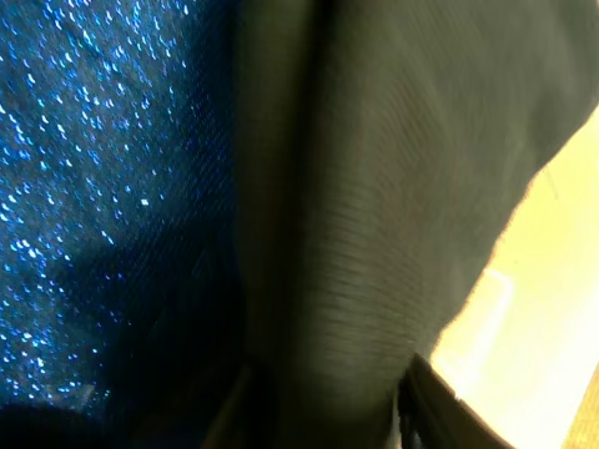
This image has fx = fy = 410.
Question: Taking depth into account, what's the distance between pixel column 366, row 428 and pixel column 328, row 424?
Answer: 0.8 centimeters

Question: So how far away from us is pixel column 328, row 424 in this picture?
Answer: 7.5 centimeters

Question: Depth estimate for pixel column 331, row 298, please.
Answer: 7.7 centimeters

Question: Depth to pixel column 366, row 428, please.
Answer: 7.7 centimeters

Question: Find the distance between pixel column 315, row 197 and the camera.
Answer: 8.0 centimeters

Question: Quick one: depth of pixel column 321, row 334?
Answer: 7.5 centimeters

